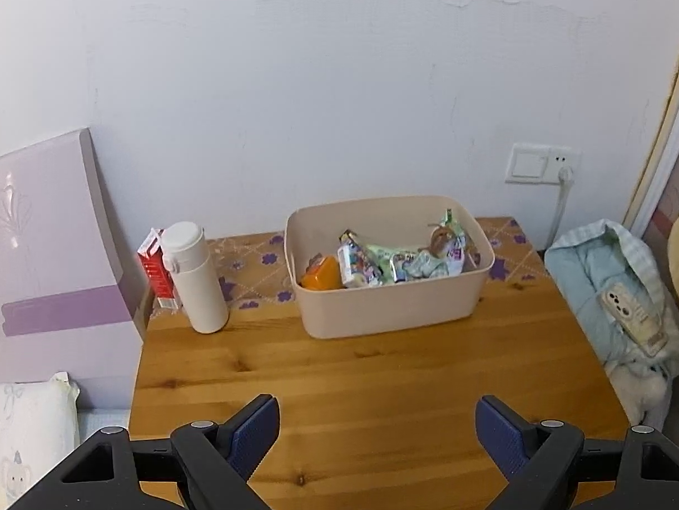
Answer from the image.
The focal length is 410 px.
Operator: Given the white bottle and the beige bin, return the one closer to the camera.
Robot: The white bottle, I think.
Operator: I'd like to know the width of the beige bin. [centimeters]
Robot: Just about 31.9 cm.
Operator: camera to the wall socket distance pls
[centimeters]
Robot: Maybe 77.5 cm.
